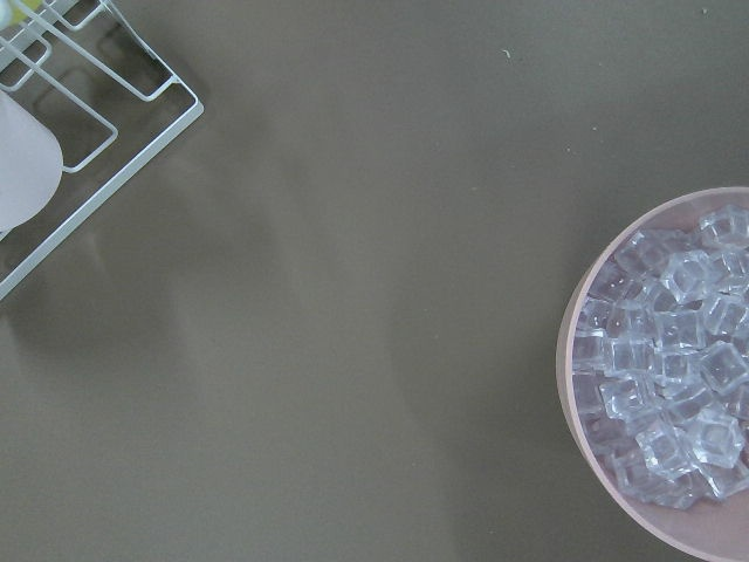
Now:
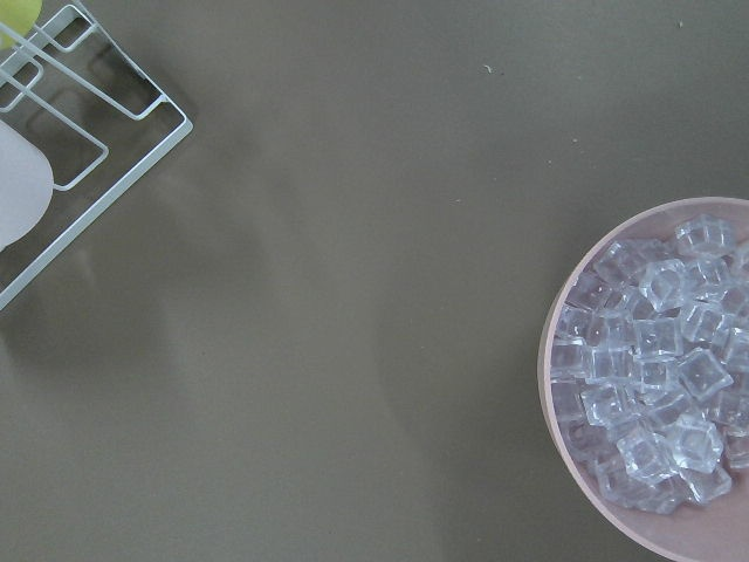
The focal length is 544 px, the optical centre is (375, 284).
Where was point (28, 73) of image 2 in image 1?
[36, 51]
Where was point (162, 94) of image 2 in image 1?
[172, 75]
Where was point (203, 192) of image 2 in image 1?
[214, 176]
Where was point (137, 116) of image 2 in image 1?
[147, 97]
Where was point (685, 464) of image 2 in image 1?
[705, 458]
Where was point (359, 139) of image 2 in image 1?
[374, 124]
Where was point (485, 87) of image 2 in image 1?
[503, 72]
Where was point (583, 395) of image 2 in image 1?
[602, 387]
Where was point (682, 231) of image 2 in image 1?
[706, 221]
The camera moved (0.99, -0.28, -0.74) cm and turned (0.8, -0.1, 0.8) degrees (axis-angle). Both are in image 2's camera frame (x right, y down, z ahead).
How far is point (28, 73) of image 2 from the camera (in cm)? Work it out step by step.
Same point in image 1: (36, 51)
Lens distortion: small
Without the rotation = (36, 51) rotated by (-0.8, 0.1, -0.8) degrees = (36, 65)
Disparity in x = 36 - 28 = 8 px, too small to triangulate
Estimated depth: about 40.4 cm
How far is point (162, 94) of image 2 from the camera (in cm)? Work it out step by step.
Same point in image 1: (172, 75)
Lens distortion: small
Without the rotation = (172, 75) rotated by (-0.8, 0.1, -0.8) degrees = (171, 87)
Disparity in x = 171 - 162 = 9 px, too small to triangulate
Estimated depth: about 39.2 cm
